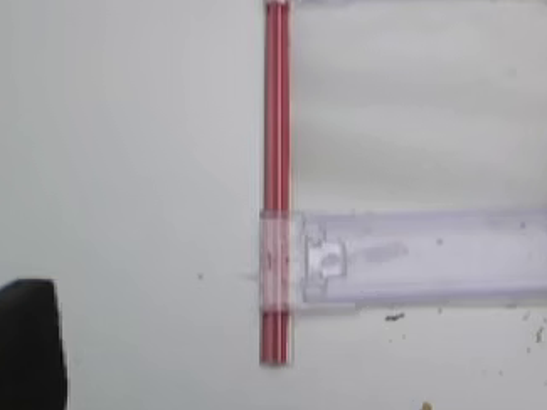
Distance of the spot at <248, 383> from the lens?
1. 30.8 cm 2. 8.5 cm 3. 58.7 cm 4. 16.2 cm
1

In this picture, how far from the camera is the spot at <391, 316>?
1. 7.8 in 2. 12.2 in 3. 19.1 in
2

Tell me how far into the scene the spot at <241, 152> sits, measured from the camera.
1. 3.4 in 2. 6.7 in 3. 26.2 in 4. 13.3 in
4

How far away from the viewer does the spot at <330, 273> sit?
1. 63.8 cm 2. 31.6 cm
2

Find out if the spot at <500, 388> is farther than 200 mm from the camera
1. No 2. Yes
2

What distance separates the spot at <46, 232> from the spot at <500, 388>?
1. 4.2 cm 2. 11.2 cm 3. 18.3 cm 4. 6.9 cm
3

